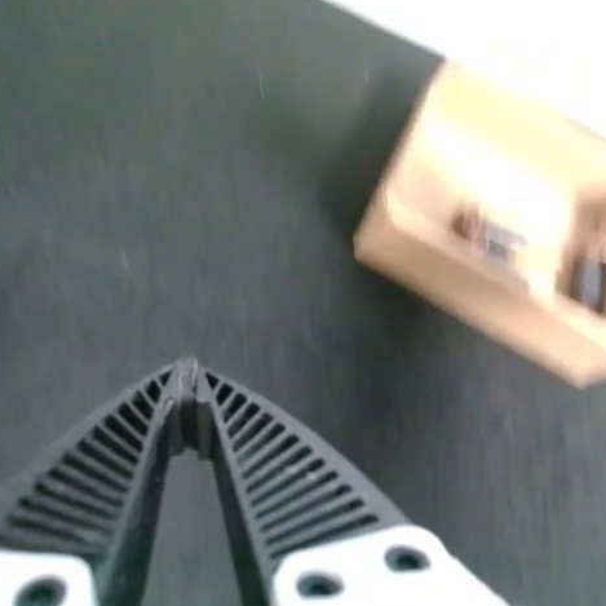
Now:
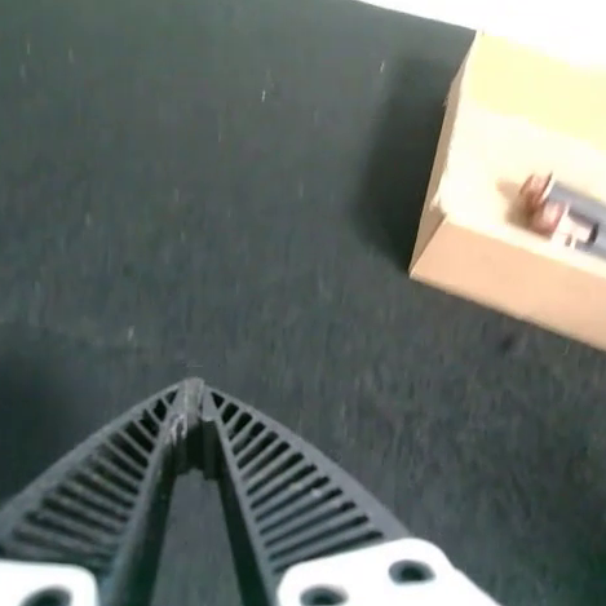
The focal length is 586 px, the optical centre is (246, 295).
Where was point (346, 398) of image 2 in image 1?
[287, 339]
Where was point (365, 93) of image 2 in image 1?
[346, 94]
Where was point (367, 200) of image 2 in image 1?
[332, 187]
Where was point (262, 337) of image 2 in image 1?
[229, 282]
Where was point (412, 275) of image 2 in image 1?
[357, 254]
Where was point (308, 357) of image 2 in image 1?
[263, 303]
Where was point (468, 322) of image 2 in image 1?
[393, 297]
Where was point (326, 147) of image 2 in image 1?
[305, 136]
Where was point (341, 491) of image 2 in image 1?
on the gripper
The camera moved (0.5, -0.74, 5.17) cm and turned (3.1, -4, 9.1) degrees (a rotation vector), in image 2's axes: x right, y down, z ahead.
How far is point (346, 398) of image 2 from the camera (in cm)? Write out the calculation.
In image 1: (287, 339)
Lens distortion: small
With the camera's turn undone = (287, 339) rotated by (-3.1, 4, -9.1) degrees = (338, 361)
Shift in y = 361 - 398 = -37 px
Pixels from centre = 361 - 295 = 66 px
Depth = (focal length * move down - pixels from centre * move ahead) / shift = (586 * (-0.74) - 66 * 5.17) / (-37) = (-433.64 - 341.22) / (-37) = -774.86 / (-37) = 20.9 cm
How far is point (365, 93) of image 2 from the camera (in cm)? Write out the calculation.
In image 1: (346, 94)
Lens distortion: small
With the camera's turn undone = (346, 94) rotated by (-3.1, 4, -9.1) degrees = (356, 110)
Shift in y = 110 - 93 = 17 px
Pixels from centre = 110 - 295 = -185 px
Depth = (focal length * move down - pixels from centre * move ahead) / shift = (586 * (-0.74) - (-185) * 5.17) / 17 = (-433.64 - (-956.45)) / 17 = 522.81 / 17 = 30.8 cm
